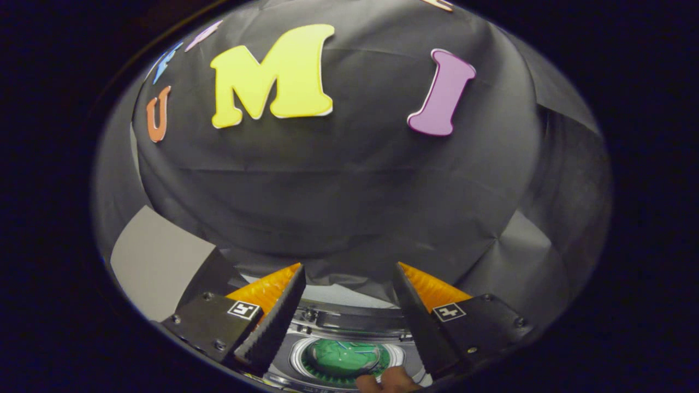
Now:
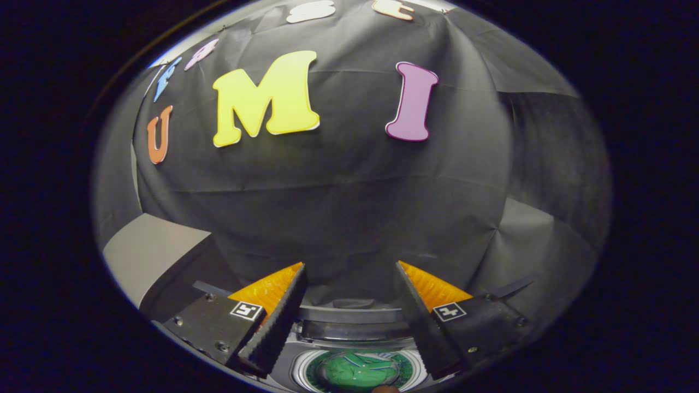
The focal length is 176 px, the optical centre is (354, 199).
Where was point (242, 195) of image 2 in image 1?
[246, 176]
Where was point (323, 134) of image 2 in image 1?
[335, 120]
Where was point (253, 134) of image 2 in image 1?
[256, 116]
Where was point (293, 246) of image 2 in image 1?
[295, 225]
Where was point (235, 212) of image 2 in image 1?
[238, 192]
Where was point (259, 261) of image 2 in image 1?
[261, 236]
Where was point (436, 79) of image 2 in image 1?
[473, 74]
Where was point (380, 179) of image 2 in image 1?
[392, 170]
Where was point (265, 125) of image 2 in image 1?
[269, 107]
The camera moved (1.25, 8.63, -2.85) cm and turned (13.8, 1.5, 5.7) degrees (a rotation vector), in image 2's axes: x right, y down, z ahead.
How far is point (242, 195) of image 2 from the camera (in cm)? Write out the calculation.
Same point in image 1: (246, 176)
Lens distortion: too large to triangulate
Depth ~ 52.4 cm
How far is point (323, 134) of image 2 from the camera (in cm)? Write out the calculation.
Same point in image 1: (335, 120)
Lens distortion: too large to triangulate
Depth ~ 44.5 cm
